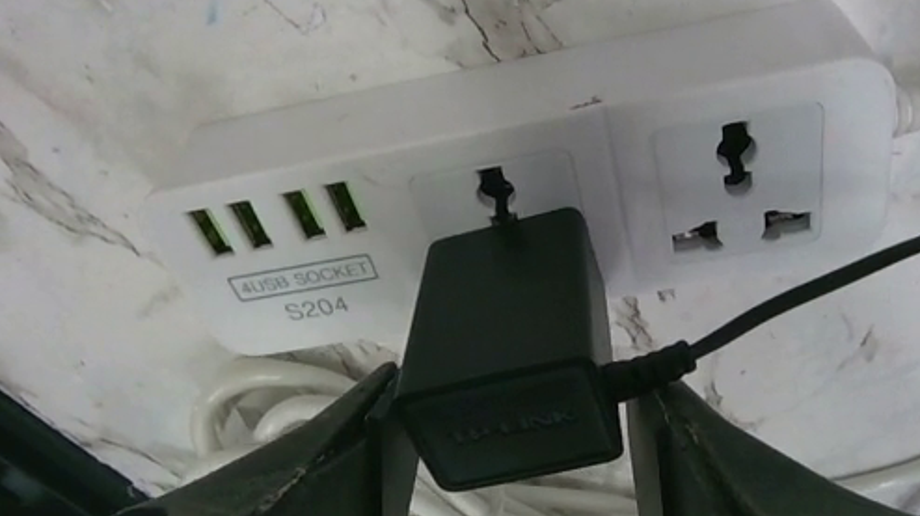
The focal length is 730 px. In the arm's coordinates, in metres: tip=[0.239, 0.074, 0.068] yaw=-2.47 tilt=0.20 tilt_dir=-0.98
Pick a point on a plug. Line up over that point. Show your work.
Plug: pixel (503, 399)
Where the gripper would land: (528, 378)
Gap right in the picture ≈ -0.002 m
Gap up in the picture ≈ 0.020 m (measured in the arm's xy plane; from this camera angle, the point appears below the landing spot)
Picture right, in the arm's axes = (cos(yaw), sin(yaw)) = (cos(-2.47), sin(-2.47)) = (-0.783, -0.622)
Picture up, in the arm's axes = (-sin(yaw), cos(yaw)) = (0.622, -0.783)
Move = gap right × picture right + gap up × picture up = -0.002 × (-0.783, -0.622) + 0.020 × (0.622, -0.783) = (0.014, -0.014) m
Target = tip + move = (0.239, 0.074) + (0.014, -0.014) = (0.253, 0.060) m
Distance to move = √(0.014² + (-0.014)²) = 0.01980 m
Lined up before moving (within 0.02 m)? 0.01980 < 0.02, so yes
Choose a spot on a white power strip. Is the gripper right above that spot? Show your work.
White power strip: pixel (297, 217)
Where the gripper would land: (528, 378)
Gap right in the picture ≈ -0.049 m
Gap up in the picture ≈ 0.022 m
Picture right, in the arm's axes = (cos(yaw), sin(yaw)) = (cos(-2.47), sin(-2.47)) = (-0.783, -0.622)
Picture up, in the arm's axes = (-sin(yaw), cos(yaw)) = (0.622, -0.783)
Move = gap right × picture right + gap up × picture up = -0.049 × (-0.783, -0.622) + 0.022 × (0.622, -0.783) = (0.052, 0.013) m
Target = tip + move = (0.239, 0.074) + (0.052, 0.013) = (0.291, 0.087) m
Distance to move = √(0.052² + 0.013²) = 0.054 m
Lined up (within 0.02 m)? 0.054 ≥ 0.02, so no
